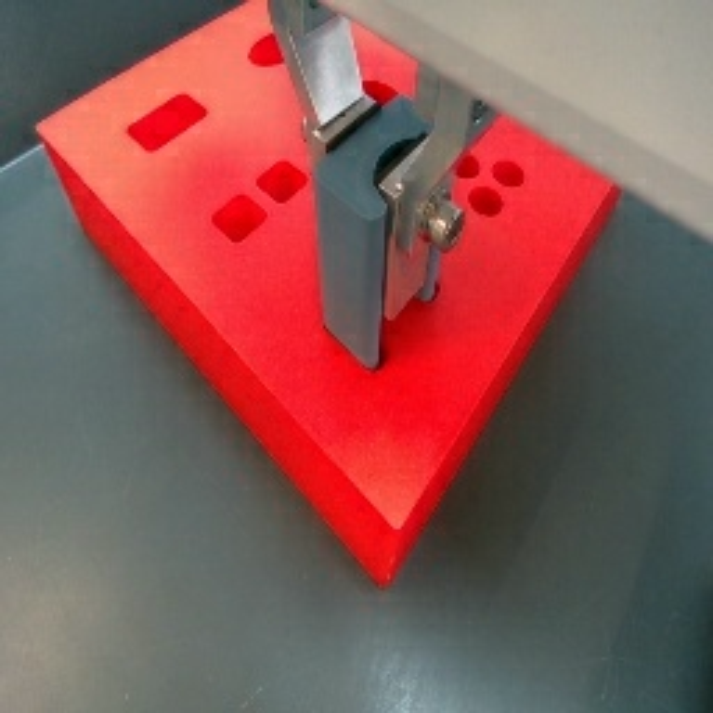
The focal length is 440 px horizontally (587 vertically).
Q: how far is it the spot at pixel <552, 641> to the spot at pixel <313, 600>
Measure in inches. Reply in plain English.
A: Straight-line distance, the spot at pixel <552, 641> to the spot at pixel <313, 600>: 3.4 in.
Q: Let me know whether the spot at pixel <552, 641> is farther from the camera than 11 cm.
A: yes
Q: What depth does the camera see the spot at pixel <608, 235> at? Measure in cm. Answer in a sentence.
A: Looking through the camera, the spot at pixel <608, 235> is about 25.1 cm away.
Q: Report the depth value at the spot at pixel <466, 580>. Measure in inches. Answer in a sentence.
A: In camera coordinates, the spot at pixel <466, 580> has a depth of 6.4 in.
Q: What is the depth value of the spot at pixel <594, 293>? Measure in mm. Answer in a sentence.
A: The range from the camera to the spot at pixel <594, 293> is 230 mm.
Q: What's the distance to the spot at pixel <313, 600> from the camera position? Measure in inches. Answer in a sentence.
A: The camera is separated from the spot at pixel <313, 600> by 6.3 in.
